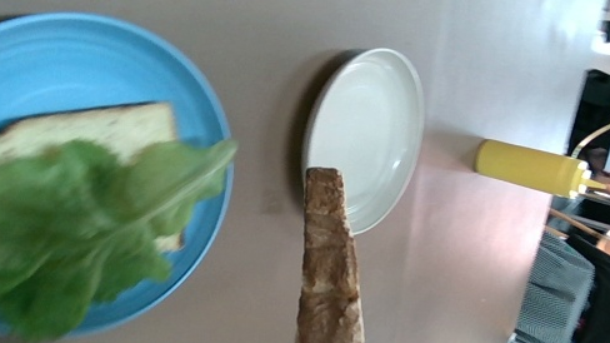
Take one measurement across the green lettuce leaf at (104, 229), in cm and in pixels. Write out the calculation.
True size ≈ 10.5 cm
Edges: (77, 141), (123, 289)
Size in pixels = √((123 − 77)² + (289 − 141)²) = 155 px
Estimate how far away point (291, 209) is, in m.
0.495
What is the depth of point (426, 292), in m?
0.854
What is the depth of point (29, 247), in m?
0.271
